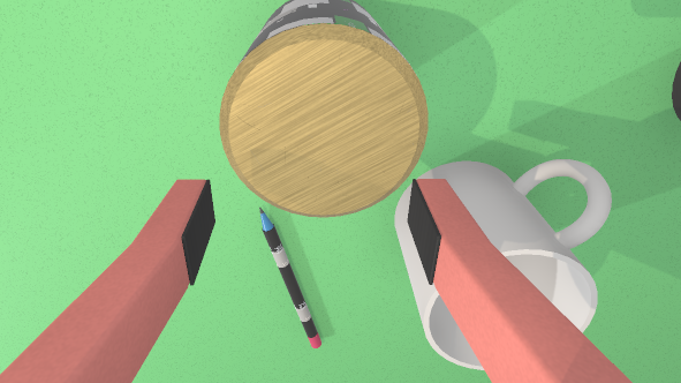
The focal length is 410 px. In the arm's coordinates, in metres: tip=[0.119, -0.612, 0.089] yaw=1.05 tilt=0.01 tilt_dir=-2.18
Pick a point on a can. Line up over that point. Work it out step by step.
Can: at (323, 110)
Where the gripper would land: (312, 153)
Offset right in the picture ≈ 0.004 m
Offset up in the picture ≈ 0.016 m
Picture right, in the arm's axes = (cos(yaw), sin(yaw)) = (cos(1.05), sin(1.05)) = (0.498, 0.867)
Picture up, in the arm's axes = (-sin(yaw), cos(yaw)) = (-0.867, 0.498)
Move = offset right · picture right + offset up · picture up = 0.004 · (0.498, 0.867) + 0.016 · (-0.867, 0.498) = (-0.012, 0.011) m
New position = tip + move = (0.119, -0.612) + (-0.012, 0.011) = (0.107, -0.601) m
Distance to move = √((-0.012)² + 0.011²) = 0.016 m
Already lined up (within 0.02 m)? 0.016 < 0.02, so yes
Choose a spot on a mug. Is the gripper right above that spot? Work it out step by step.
Mug: at (512, 237)
Where the gripper would land: (312, 153)
Offset right in the picture ≈ 0.097 m
Offset up in the picture ≈ -0.061 m
Picture right, in the arm's axes = (cos(yaw), sin(yaw)) = (cos(1.05), sin(1.05)) = (0.498, 0.867)
Picture up, in the arm's axes = (-sin(yaw), cos(yaw)) = (-0.867, 0.498)
Move = offset right · picture right + offset up · picture up = 0.097 · (0.498, 0.867) + (-0.061) · (-0.867, 0.498) = (0.101, 0.054) m
New position = tip + move = (0.119, -0.612) + (0.101, 0.054) = (0.220, -0.558) m
Distance to move = √(0.101² + 0.054²) = 0.115 m
Lined up (within 0.02 m)? 0.115 ≥ 0.02, so no
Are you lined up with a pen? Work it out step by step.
Pen: at (289, 279)
Where the gripper would land: (312, 153)
Offset right in the picture ≈ -0.018 m
Offset up in the picture ≈ -0.157 m
Picture right, in the arm's axes = (cos(yaw), sin(yaw)) = (cos(1.05), sin(1.05)) = (0.498, 0.867)
Picture up, in the arm's axes = (-sin(yaw), cos(yaw)) = (-0.867, 0.498)
Move = offset right · picture right + offset up · picture up = -0.018 · (0.498, 0.867) + (-0.157) · (-0.867, 0.498) = (0.127, -0.094) m
New position = tip + move = (0.119, -0.612) + (0.127, -0.094) = (0.246, -0.706) m
Distance to move = √(0.127² + (-0.094)²) = 0.158 m
Lined up (within 0.02 m)? 0.158 ≥ 0.02, so no
